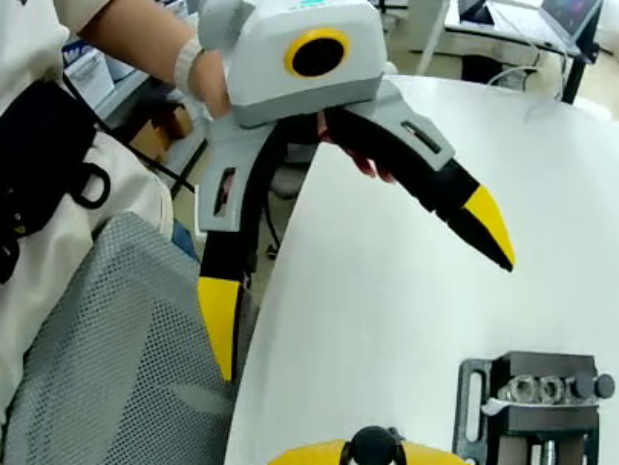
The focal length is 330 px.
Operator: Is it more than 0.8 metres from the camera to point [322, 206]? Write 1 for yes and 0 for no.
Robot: 0
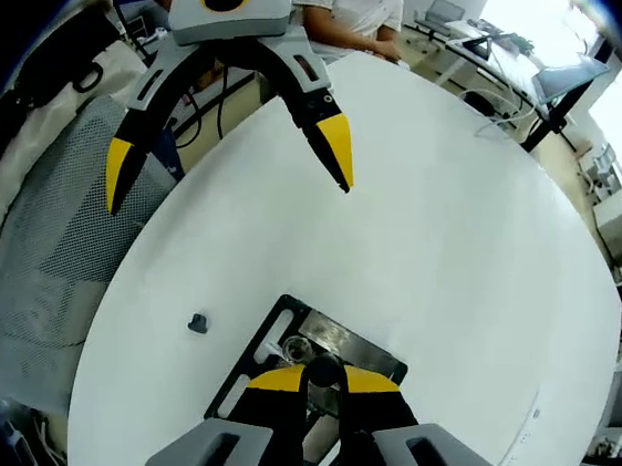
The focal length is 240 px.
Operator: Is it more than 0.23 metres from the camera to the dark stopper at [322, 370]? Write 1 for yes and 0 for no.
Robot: 0
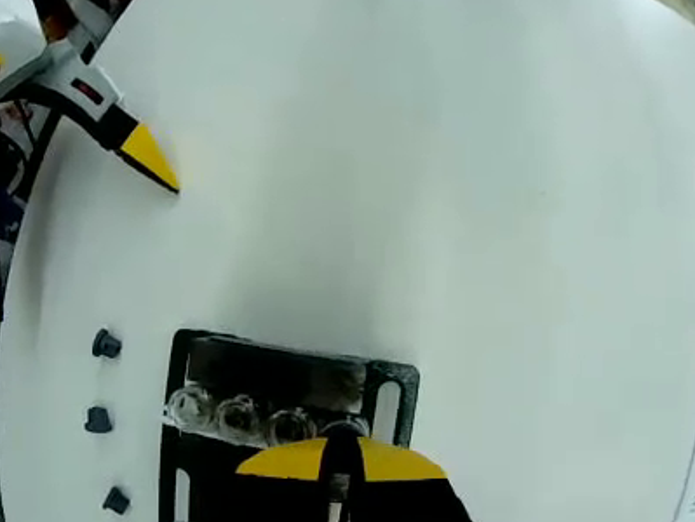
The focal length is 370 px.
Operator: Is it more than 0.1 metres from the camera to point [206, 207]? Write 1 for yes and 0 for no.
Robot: 1
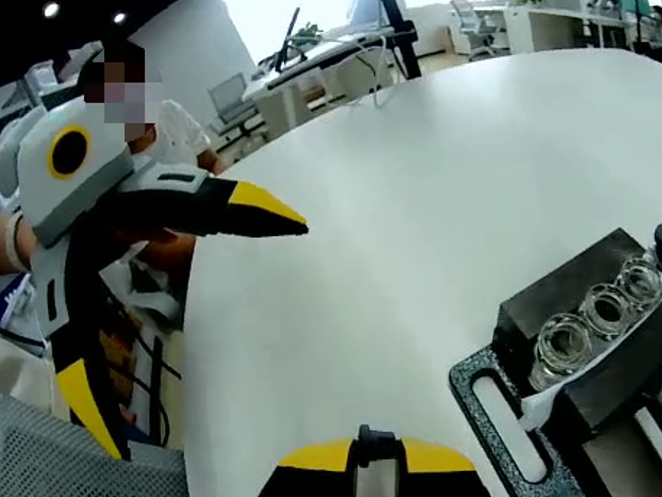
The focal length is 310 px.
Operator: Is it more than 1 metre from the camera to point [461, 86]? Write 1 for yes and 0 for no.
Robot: 0
